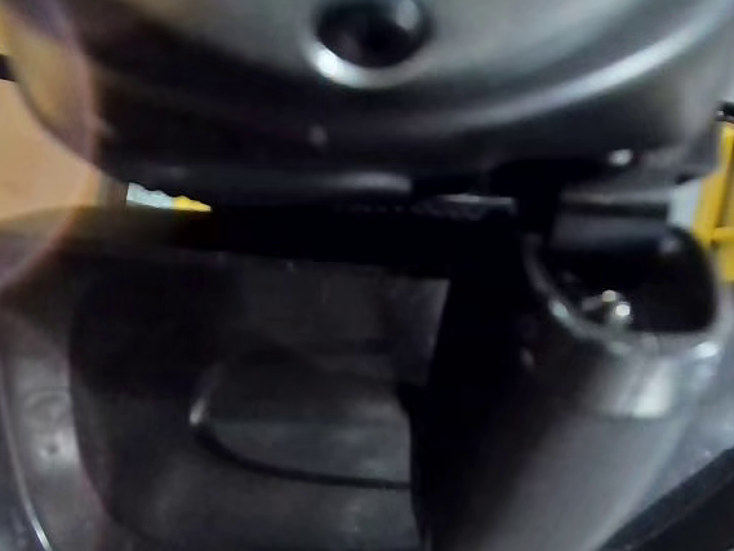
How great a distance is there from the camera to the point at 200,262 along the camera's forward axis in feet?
0.32

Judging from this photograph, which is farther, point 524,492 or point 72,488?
point 72,488

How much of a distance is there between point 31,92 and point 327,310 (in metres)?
0.07

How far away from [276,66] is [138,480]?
0.446 feet

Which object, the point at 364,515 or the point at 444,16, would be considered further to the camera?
the point at 364,515

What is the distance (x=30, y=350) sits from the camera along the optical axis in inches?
4.47

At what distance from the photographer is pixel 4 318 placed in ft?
0.36

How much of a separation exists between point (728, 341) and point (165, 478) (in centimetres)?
17.5

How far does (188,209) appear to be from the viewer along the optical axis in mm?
107

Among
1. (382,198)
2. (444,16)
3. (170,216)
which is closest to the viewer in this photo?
(444,16)

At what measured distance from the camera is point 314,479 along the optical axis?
0.381 ft

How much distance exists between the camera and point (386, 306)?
9.6cm

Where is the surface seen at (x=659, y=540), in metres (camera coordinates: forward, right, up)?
(0.135, 0.109, -0.099)

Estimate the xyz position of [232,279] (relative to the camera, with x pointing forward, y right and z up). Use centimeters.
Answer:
(9.7, -3.4, -0.1)

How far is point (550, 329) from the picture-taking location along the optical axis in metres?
0.05

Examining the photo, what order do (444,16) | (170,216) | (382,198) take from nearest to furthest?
(444,16)
(382,198)
(170,216)

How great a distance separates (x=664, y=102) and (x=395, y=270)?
57mm

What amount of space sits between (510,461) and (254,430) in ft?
0.26

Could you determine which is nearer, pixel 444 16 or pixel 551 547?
pixel 444 16

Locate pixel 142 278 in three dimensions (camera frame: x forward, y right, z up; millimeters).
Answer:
(101, -58, -1)

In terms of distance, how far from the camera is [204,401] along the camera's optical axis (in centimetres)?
11.1

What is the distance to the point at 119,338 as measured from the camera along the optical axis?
0.11 m
